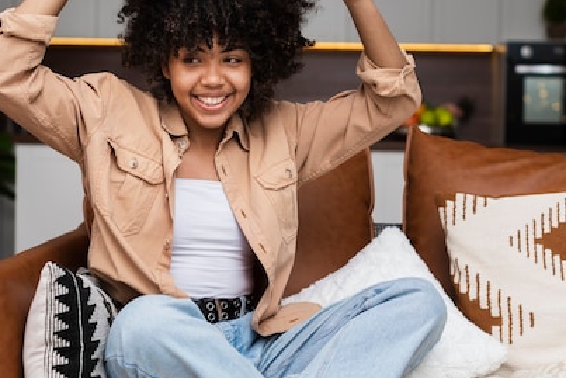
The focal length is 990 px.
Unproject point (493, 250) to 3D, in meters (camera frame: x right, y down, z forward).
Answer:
(0.44, 0.13, 2.06)

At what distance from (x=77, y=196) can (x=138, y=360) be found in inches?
66.9

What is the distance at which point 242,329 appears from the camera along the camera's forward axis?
5.96 ft

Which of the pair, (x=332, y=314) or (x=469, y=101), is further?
(x=469, y=101)

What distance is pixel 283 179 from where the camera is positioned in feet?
6.23

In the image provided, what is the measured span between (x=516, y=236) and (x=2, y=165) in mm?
3656

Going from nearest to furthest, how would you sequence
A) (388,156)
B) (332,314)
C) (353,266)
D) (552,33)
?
(332,314) < (353,266) < (388,156) < (552,33)

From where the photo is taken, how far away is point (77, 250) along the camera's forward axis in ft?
6.48

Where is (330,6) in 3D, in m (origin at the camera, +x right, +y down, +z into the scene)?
(0.27, -1.04, 5.65)

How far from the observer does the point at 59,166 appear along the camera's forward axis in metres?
3.14

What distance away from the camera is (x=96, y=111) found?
179cm

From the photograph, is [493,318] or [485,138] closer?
[493,318]

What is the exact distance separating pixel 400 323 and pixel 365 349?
0.25 ft

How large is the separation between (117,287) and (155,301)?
253mm

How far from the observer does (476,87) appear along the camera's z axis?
5.80 m

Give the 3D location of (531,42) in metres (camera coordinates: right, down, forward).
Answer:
(1.32, -0.78, 5.28)

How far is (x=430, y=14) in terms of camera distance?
5.60m

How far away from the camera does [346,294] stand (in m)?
2.04

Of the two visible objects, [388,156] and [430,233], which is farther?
[388,156]

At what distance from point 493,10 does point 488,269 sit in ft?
12.4

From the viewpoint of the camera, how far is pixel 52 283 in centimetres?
156

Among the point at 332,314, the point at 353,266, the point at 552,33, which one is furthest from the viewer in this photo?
the point at 552,33

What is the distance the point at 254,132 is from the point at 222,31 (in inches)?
9.5
